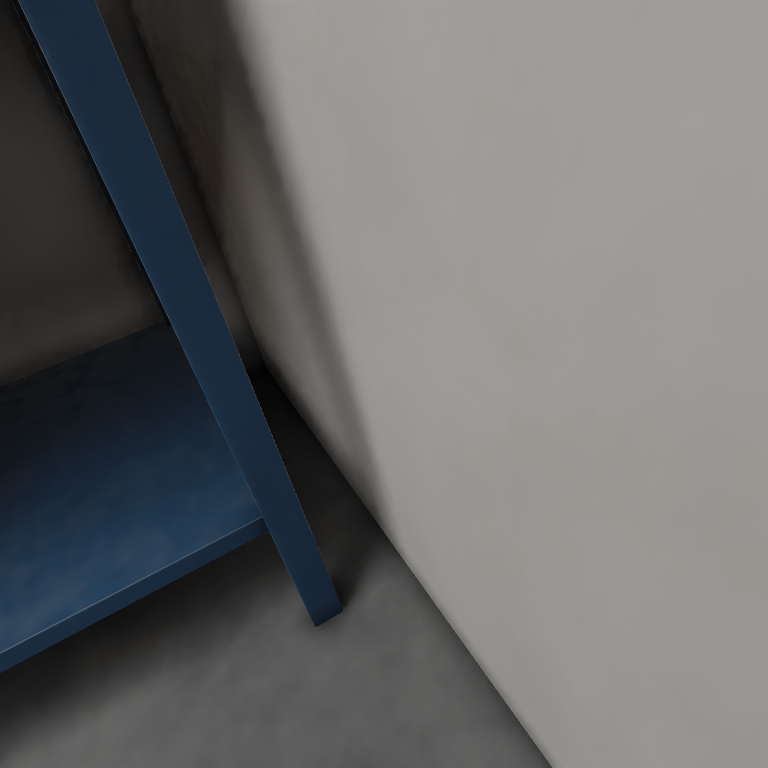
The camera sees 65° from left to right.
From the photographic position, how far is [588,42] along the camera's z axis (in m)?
0.182

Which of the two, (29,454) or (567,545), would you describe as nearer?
(567,545)

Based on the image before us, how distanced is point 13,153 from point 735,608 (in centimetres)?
100.6

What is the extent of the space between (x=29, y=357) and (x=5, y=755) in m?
0.584

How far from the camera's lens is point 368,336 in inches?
20.16

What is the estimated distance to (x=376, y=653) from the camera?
2.326ft

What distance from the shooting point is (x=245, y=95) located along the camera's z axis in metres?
0.529

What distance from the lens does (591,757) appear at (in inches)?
18.40

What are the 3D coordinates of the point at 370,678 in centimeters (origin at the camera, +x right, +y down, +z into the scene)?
(-1.5, 33.4, 68.7)

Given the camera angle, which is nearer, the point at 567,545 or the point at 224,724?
the point at 567,545

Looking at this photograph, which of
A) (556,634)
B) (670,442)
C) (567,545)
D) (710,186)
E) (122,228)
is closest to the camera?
(710,186)

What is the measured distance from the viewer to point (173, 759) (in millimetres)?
657

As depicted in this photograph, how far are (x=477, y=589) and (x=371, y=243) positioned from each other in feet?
1.073

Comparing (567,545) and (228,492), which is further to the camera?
(228,492)

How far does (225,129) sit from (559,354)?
525 millimetres

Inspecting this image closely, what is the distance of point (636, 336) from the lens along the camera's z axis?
0.219m

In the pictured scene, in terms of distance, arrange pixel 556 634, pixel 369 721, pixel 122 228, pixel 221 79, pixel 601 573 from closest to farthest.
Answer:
pixel 601 573 < pixel 556 634 < pixel 221 79 < pixel 369 721 < pixel 122 228

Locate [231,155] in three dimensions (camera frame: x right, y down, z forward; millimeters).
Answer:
(-171, -256, 679)

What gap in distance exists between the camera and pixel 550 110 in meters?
0.209

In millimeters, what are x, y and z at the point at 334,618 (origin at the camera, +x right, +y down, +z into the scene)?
(-62, 292, 755)

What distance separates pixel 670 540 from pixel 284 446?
82.8cm

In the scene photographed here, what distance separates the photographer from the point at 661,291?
7.85 inches

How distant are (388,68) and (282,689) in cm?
65.6
